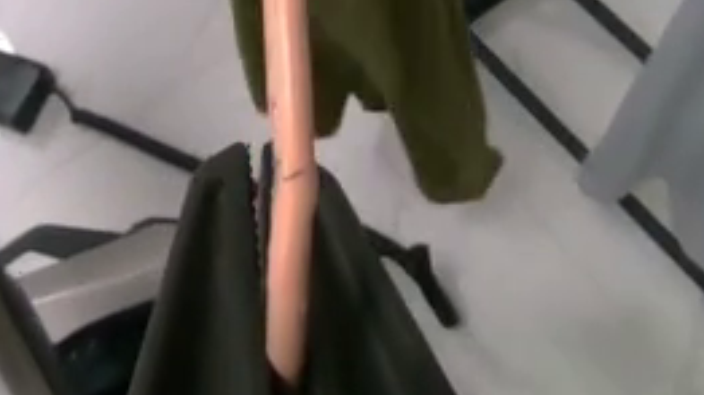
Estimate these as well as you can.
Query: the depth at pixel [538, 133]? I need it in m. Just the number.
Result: 1.133
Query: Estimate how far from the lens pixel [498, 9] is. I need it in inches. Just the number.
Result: 47.0
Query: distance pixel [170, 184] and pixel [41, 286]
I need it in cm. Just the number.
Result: 32.5
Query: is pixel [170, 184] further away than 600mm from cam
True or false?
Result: true
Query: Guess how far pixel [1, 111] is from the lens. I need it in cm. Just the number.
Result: 114.7
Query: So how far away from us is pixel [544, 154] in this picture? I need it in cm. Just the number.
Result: 112.4
